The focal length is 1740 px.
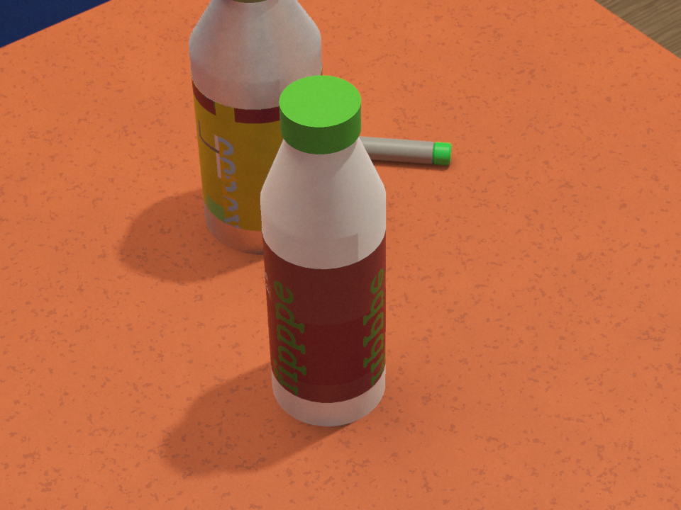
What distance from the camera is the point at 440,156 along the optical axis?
83.8 centimetres

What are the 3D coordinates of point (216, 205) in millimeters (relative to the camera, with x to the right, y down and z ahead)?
(-56, -22, 793)

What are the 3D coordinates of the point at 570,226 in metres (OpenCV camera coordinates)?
(0.108, -0.013, 0.813)

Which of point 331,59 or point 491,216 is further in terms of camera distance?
point 331,59

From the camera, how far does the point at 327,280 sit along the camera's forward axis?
668mm

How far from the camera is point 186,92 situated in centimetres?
88.9

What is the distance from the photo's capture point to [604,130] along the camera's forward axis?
0.86 metres

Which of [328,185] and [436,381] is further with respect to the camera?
[436,381]

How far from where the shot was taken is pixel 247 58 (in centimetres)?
72.9

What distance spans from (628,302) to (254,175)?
0.578 ft

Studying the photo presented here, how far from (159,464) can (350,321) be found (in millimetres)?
102

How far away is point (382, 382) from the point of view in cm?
73.4

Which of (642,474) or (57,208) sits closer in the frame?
(642,474)

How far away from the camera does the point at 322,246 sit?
0.66 metres

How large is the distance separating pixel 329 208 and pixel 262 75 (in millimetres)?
106

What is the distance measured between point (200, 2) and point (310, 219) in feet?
1.07

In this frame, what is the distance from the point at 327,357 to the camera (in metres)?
0.70
